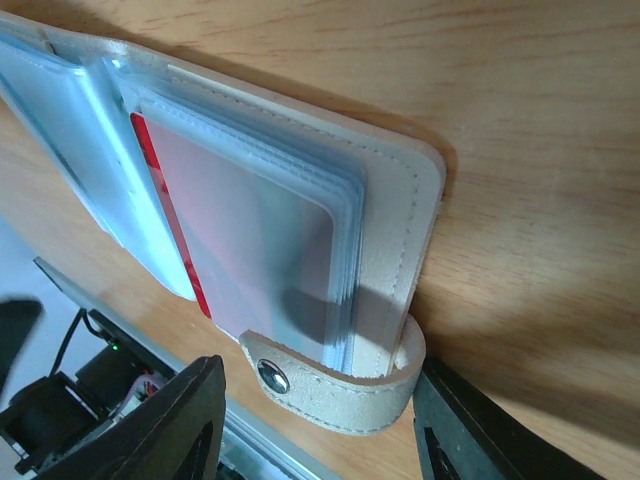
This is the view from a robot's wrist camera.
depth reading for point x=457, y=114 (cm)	5
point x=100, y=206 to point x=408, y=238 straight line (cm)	13
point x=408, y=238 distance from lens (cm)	7
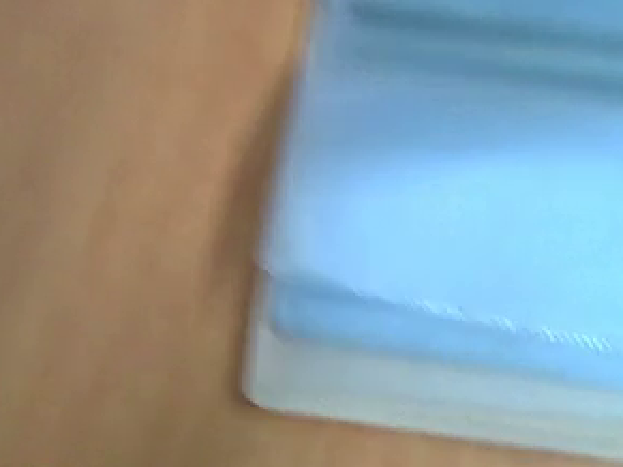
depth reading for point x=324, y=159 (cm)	19
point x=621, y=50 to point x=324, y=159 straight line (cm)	7
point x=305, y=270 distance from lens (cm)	18
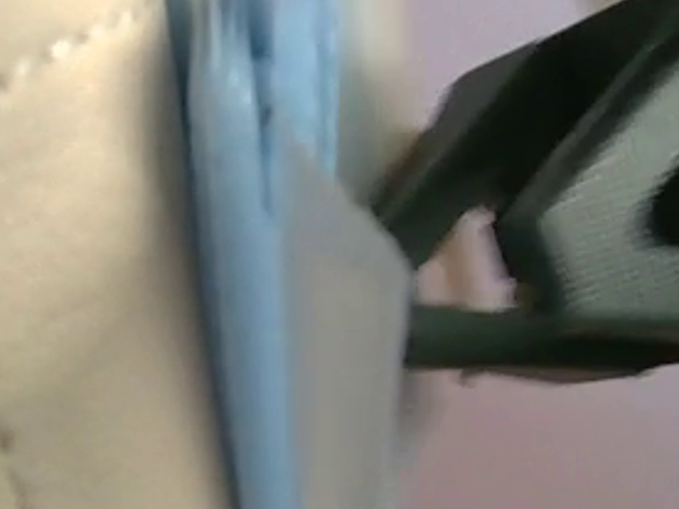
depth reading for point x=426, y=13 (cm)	79
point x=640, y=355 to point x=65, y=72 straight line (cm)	11
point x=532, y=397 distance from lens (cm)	77
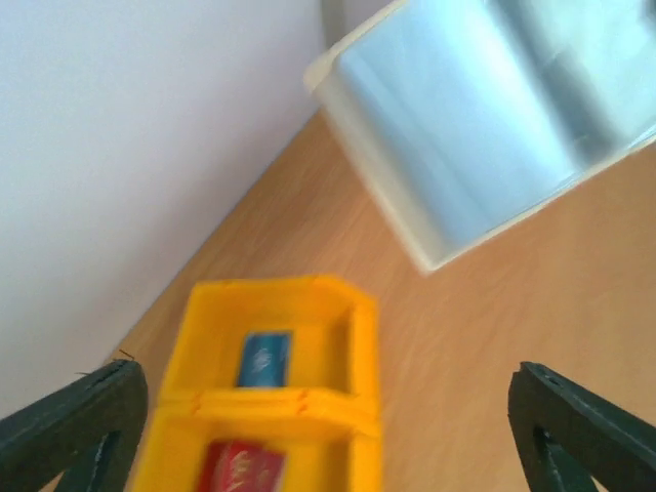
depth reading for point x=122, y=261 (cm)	45
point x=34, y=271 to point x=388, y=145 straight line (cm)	36
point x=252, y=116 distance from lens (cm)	59
